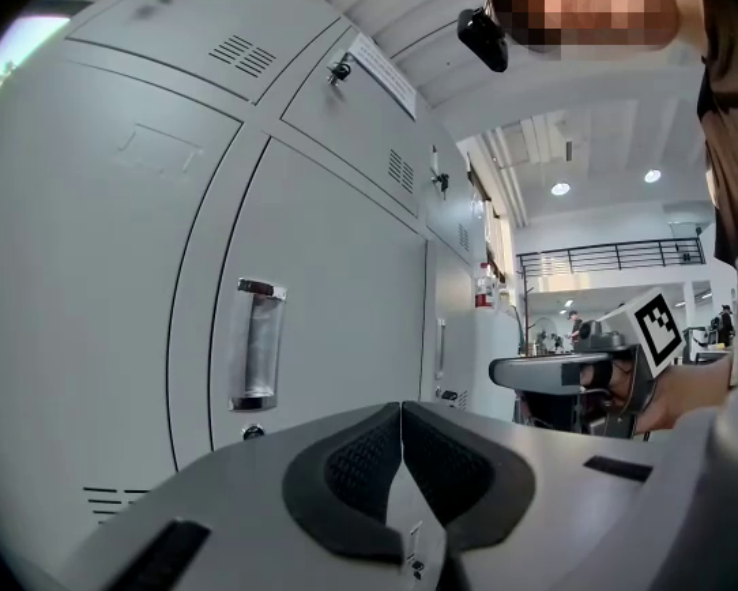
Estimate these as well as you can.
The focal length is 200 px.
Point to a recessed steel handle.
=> (258,346)
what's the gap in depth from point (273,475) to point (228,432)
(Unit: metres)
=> 0.09
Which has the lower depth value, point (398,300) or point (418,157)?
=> point (398,300)
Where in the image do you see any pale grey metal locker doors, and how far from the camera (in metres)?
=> (345,301), 0.23 metres
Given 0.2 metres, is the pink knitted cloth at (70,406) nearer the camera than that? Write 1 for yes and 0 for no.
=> no pink knitted cloth visible
